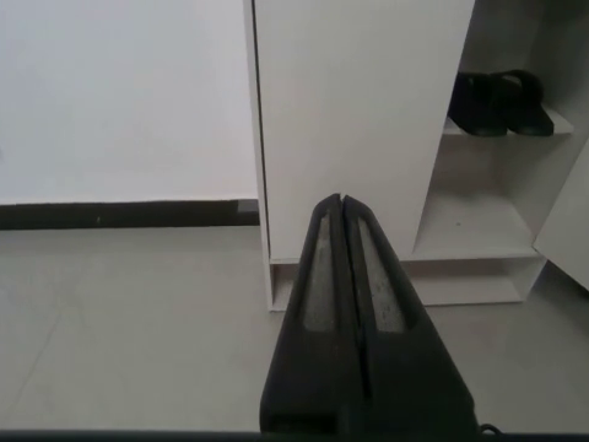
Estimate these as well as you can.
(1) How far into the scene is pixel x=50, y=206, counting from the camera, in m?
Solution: 0.899 metres
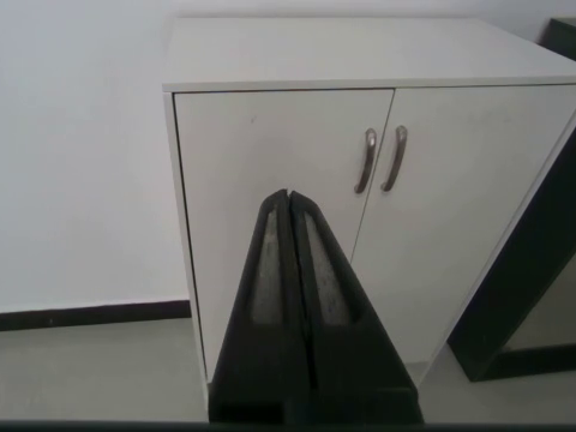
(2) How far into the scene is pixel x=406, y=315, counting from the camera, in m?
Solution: 0.735 metres
